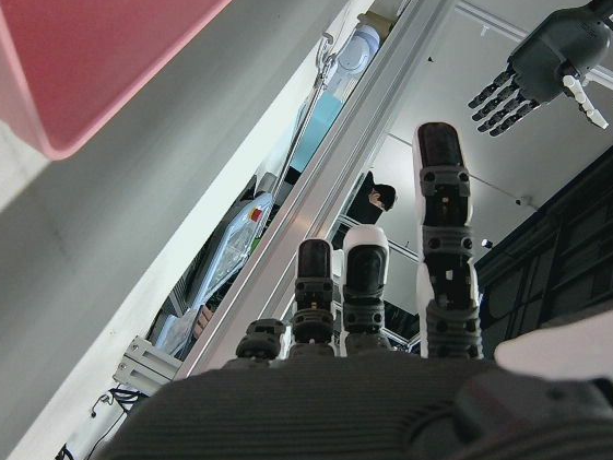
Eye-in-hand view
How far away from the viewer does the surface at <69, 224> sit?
Roughly 17.0 in.
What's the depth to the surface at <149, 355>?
Roughly 29.9 in.
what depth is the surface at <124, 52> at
Roughly 8.7 in.
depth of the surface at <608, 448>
Roughly 2.4 in.
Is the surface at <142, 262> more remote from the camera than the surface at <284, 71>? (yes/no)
No.
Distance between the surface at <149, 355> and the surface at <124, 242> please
Roughly 10.7 in.
